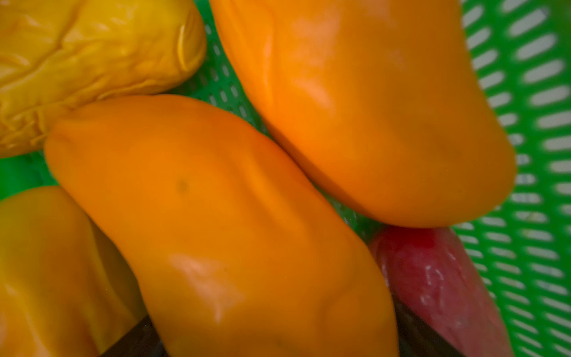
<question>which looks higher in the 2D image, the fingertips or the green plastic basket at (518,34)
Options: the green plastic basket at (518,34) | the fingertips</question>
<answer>the green plastic basket at (518,34)</answer>
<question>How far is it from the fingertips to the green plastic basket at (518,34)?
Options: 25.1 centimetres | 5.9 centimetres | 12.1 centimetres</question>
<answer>12.1 centimetres</answer>
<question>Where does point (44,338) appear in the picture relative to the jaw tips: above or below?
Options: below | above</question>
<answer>below</answer>
